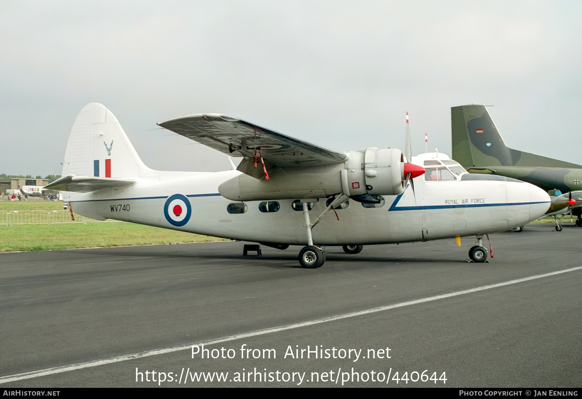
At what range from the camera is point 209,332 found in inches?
209

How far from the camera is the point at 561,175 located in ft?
95.0

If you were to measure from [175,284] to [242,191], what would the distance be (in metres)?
3.95

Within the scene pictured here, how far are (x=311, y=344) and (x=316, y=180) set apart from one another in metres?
7.24

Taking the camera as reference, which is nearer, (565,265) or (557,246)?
(565,265)

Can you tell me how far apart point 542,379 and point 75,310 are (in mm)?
6080

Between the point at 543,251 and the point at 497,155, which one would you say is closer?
the point at 543,251

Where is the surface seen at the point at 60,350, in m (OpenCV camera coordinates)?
(-2.40, 1.58, 4.64)

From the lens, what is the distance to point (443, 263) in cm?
1193

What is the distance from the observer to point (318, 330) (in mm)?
5301

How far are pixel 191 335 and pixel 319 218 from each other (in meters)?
7.41

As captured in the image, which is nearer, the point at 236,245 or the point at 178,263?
the point at 178,263

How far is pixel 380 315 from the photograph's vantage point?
600 centimetres

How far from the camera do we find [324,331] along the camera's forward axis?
5.26 metres

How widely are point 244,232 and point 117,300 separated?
6.86 meters

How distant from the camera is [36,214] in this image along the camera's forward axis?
1738 inches

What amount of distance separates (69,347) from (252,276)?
5.51m

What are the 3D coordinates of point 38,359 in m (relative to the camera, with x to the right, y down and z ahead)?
(-2.46, 1.57, 4.34)

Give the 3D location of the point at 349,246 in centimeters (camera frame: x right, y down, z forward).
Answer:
(196, 157, 1483)

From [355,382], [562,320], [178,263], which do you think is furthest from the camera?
[178,263]

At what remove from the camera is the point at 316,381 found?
377 cm

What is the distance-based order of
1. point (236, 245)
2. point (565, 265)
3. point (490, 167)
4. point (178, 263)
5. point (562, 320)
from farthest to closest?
1. point (490, 167)
2. point (236, 245)
3. point (178, 263)
4. point (565, 265)
5. point (562, 320)

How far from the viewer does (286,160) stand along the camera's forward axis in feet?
37.1
